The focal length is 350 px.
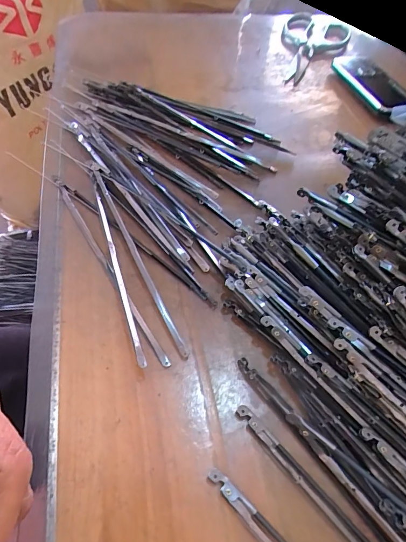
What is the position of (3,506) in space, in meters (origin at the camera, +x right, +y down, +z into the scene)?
(-0.065, 0.076, 0.113)

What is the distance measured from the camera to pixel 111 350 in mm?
216

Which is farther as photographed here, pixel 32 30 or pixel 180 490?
pixel 32 30

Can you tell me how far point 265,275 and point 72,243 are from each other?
0.478 feet

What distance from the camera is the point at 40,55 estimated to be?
0.714m

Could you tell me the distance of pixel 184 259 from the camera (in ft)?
0.833

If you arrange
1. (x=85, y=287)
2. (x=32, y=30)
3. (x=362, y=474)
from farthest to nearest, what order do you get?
(x=32, y=30) > (x=85, y=287) > (x=362, y=474)

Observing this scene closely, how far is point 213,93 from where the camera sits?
1.420 feet

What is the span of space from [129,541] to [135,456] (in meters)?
0.036

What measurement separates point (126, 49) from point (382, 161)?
413 millimetres

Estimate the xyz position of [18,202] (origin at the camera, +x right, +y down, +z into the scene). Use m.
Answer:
(-0.463, -0.171, 0.870)

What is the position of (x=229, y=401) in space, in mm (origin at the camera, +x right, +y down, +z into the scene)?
(16, 76, 202)

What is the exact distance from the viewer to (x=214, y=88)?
43.2 cm

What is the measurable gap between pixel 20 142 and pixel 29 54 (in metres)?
0.173

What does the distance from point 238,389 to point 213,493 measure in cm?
5.4

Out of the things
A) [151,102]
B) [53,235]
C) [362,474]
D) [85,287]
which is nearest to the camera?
[362,474]

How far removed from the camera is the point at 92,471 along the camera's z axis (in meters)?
0.178

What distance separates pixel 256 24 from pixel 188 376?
1.747 ft

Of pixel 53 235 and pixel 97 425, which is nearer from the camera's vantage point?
pixel 97 425

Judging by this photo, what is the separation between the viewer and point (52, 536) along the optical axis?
0.533 feet

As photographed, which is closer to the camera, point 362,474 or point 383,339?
point 362,474

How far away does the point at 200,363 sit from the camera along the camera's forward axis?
0.711 feet

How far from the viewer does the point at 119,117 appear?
34.8 centimetres
